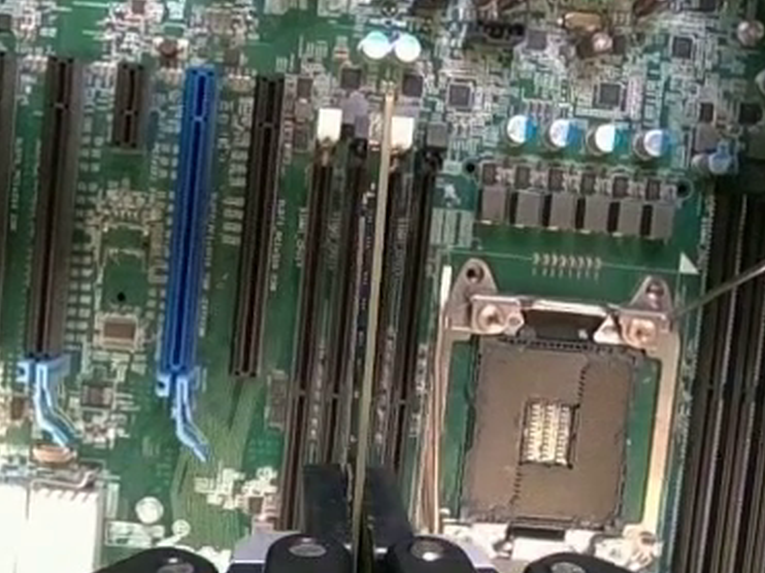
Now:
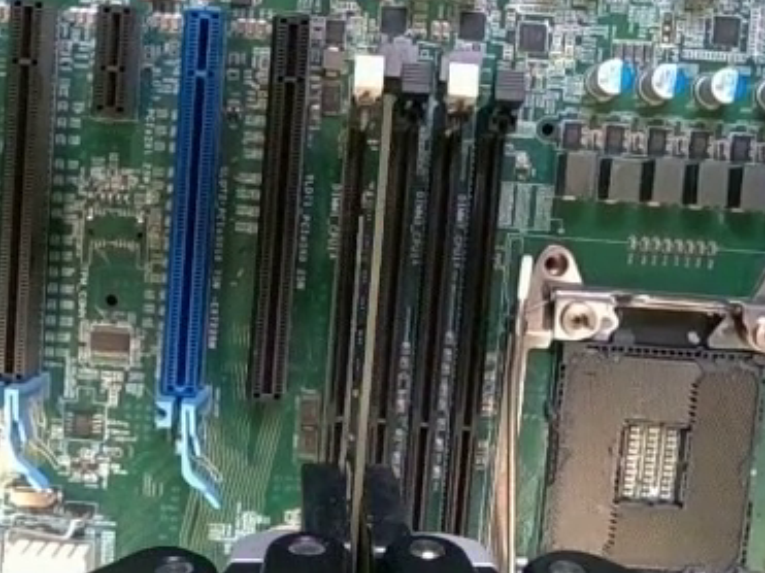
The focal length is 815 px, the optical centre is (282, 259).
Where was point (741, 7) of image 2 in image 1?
[621, 76]
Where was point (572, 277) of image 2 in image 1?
[488, 284]
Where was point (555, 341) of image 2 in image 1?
[474, 334]
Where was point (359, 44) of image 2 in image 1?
[323, 97]
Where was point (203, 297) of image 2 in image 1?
[195, 295]
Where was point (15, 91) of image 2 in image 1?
[50, 128]
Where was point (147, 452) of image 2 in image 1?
[147, 418]
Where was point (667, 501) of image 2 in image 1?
[560, 464]
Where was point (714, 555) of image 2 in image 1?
[596, 507]
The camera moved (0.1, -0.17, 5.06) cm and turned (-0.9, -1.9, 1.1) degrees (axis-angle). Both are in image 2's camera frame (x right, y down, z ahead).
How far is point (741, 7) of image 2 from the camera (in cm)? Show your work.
In image 1: (621, 76)
Lens distortion: small
Without the rotation = (621, 76) rotated by (0.9, 1.9, -1.1) degrees = (651, 53)
Disparity in x = 651 - 741 = -90 px
Pixels from centre = 651 - 282 = 369 px
Depth = (focal length · move right - pixels from centre · move ahead) / disparity = (815 · 0.1 - 369 · 5.06) / (-90) = (81.5 - 1867.14) / (-90) = -1785.64 / (-90) = 19.8 cm
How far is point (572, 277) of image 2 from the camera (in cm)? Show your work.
In image 1: (488, 284)
Lens distortion: small
Without the rotation = (488, 284) rotated by (0.9, 1.9, -1.1) degrees = (517, 267)
Disparity in x = 517 - 572 = -55 px
Pixels from centre = 517 - 282 = 235 px
Depth = (focal length · move right - pixels from centre · move ahead) / disparity = (815 · 0.1 - 235 · 5.06) / (-55) = (81.5 - 1189.1) / (-55) = -1107.6 / (-55) = 20.1 cm
